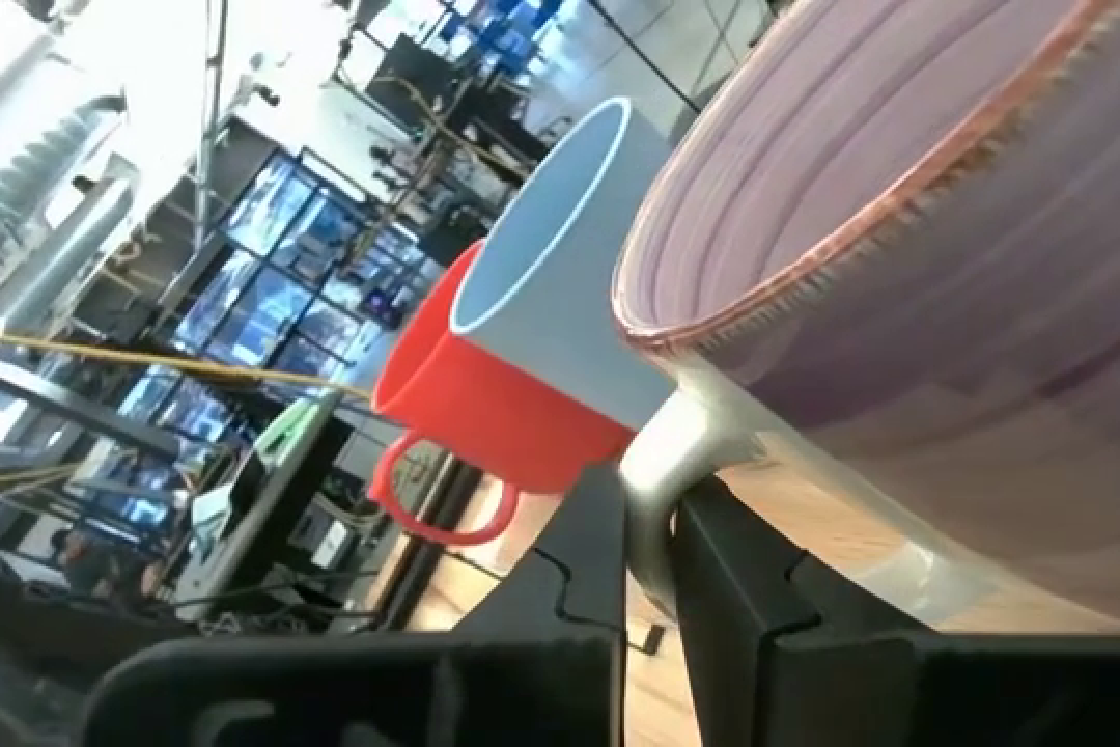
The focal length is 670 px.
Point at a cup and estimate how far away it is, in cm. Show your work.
Pixel: (529, 314)
Opposite edges: (542, 380), (669, 149)
Size in the image = √((669 - 542)² + (380 - 149)²) = 264 px
Physical size ≈ 7.0 cm
Depth = focal length × physical size / size in the image = 670 × 7.0 / 264 = 17.8 cm
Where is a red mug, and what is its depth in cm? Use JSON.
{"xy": [469, 405], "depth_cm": 26.3}
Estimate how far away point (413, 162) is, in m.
4.55
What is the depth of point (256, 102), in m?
4.48
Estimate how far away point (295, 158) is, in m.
4.59
